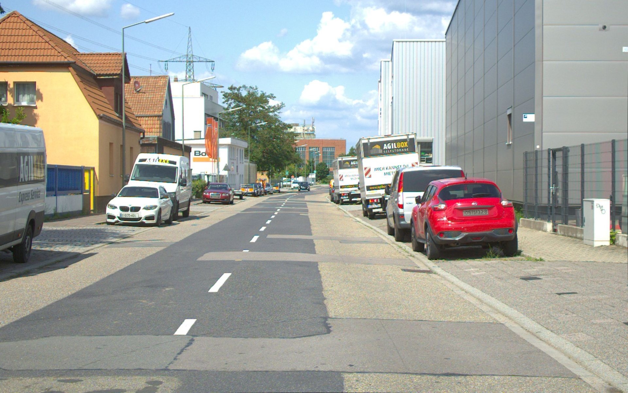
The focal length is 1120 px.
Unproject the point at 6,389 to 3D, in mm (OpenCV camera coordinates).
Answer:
(-2182, 1392, 7993)

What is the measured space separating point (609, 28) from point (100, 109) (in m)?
23.2

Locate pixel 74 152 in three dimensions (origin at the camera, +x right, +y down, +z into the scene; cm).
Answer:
(-997, -166, 4705)

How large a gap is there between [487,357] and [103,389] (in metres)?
3.46

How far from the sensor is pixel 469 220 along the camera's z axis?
21.4 m

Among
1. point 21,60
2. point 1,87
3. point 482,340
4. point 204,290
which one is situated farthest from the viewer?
point 21,60

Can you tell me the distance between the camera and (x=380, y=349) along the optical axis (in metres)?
9.90

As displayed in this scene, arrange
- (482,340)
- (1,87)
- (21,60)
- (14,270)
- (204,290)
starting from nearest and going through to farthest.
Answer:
(482,340), (204,290), (14,270), (1,87), (21,60)

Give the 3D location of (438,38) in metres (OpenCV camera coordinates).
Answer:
(8.70, -10.50, 76.97)

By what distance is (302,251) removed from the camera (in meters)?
23.2

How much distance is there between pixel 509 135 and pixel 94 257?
76.8 feet

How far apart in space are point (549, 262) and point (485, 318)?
7357 mm

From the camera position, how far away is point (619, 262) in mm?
18723

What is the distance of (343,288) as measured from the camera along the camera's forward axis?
51.1 feet

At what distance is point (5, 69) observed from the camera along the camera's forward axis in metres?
47.0

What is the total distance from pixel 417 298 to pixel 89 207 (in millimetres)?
30555

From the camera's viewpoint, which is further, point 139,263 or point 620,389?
point 139,263

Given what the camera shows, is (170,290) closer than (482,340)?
No

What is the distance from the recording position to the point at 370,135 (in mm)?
44396

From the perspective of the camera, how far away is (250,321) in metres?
11.7

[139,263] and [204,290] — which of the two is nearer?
[204,290]

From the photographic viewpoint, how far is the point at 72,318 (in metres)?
12.1

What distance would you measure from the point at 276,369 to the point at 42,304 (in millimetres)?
5484
